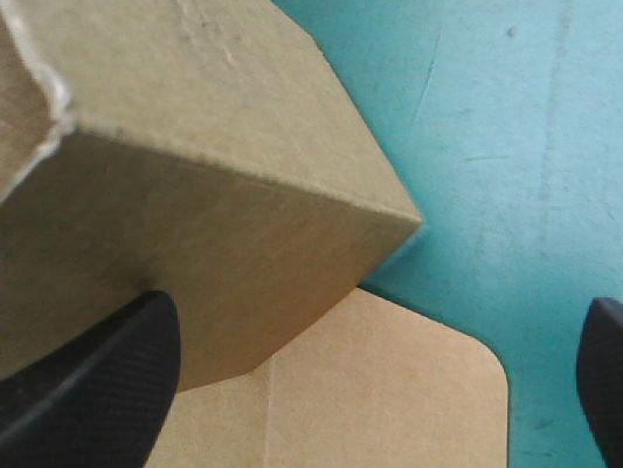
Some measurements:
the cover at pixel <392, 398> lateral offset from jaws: 0.6 cm to the right
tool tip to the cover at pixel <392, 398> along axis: 8.8 cm
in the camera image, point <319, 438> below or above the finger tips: below
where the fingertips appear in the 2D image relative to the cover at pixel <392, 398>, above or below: above
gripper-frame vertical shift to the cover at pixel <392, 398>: 9.3 cm down
